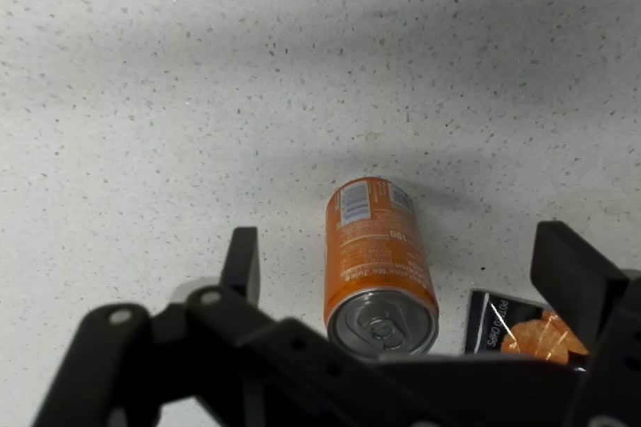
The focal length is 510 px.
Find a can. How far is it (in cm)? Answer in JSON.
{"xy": [377, 241], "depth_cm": 26.0}
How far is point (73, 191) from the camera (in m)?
0.335
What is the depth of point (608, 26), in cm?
27.0
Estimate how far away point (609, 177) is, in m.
0.317
